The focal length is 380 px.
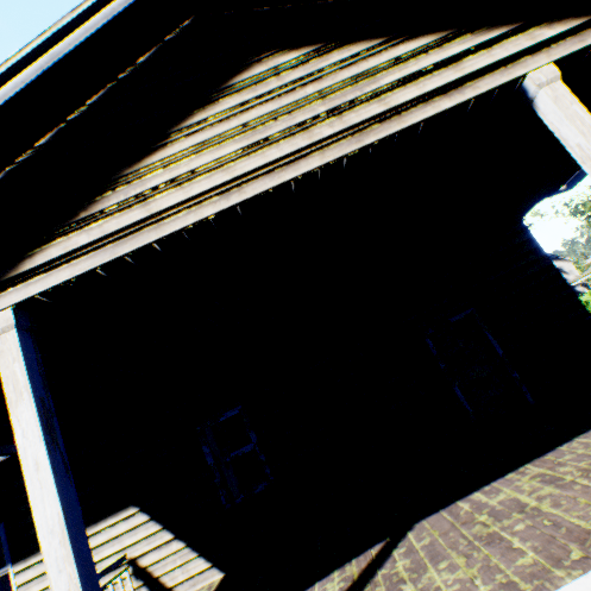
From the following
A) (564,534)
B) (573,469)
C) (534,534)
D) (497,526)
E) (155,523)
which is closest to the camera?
(564,534)

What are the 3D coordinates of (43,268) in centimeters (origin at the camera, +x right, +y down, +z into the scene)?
(-206, -22, 320)

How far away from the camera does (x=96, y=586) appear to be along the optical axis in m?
2.61

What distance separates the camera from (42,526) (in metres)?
2.62

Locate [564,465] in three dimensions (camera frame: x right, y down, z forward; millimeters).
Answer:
(3089, 1949, 4237)

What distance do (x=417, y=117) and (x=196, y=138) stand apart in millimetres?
1955

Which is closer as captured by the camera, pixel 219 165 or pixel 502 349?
pixel 219 165

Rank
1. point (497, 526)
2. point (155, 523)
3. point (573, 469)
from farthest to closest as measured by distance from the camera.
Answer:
point (155, 523)
point (573, 469)
point (497, 526)

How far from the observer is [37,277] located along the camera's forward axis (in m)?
3.18

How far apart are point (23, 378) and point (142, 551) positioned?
19.0 feet

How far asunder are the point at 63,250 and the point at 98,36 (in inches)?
70.6

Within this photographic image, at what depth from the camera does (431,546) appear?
3.96m

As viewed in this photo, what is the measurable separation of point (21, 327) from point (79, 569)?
5.98 feet

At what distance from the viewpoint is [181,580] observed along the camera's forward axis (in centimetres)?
682

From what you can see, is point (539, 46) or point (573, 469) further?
point (573, 469)

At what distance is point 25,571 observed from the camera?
711cm

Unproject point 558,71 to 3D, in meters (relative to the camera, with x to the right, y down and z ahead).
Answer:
(2.31, -1.96, 3.29)

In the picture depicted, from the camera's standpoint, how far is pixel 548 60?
3356 millimetres

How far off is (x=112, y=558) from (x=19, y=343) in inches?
241

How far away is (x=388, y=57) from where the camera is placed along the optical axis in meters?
3.52

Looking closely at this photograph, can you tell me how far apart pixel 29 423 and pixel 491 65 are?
4.80 m

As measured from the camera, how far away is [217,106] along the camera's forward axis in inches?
139

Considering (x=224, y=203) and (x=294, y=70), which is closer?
(x=224, y=203)
